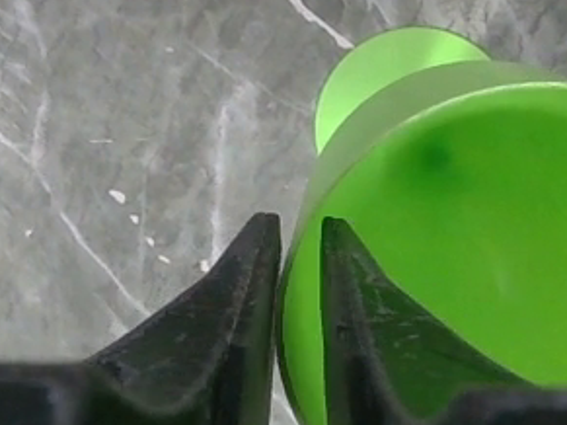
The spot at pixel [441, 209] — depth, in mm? 209 mm.
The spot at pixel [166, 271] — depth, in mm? 306 mm.
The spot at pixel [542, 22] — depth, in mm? 269 mm.
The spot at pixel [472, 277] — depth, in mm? 193 mm.
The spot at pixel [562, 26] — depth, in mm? 269 mm.
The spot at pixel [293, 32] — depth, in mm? 275 mm.
